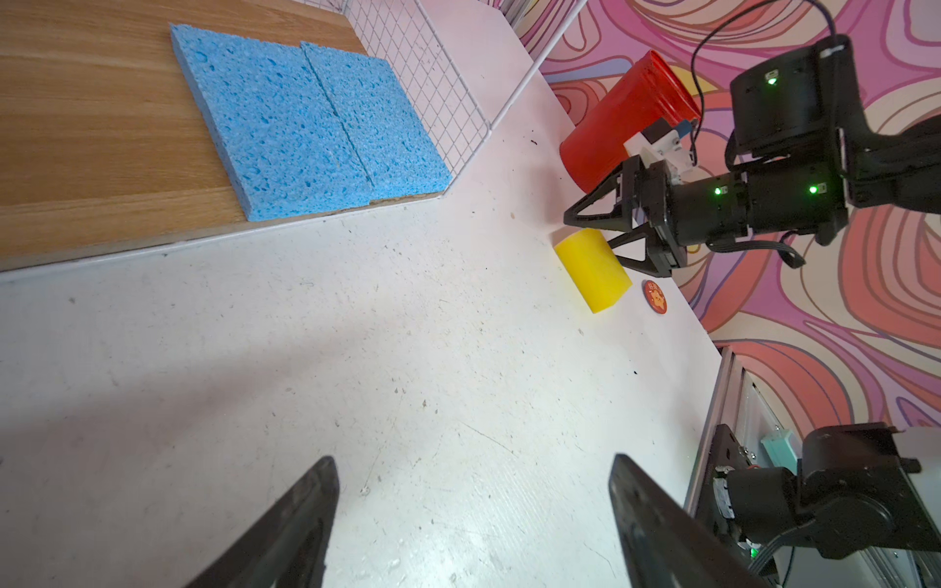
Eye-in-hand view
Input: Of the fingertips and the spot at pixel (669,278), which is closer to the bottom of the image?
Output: The fingertips.
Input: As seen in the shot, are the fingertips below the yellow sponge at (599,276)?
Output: Yes.
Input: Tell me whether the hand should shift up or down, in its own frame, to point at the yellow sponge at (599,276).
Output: Down.
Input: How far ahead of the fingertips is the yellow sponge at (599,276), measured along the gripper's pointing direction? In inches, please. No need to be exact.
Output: Around 10 in.
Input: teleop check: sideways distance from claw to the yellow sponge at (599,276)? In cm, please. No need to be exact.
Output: 14 cm to the right.
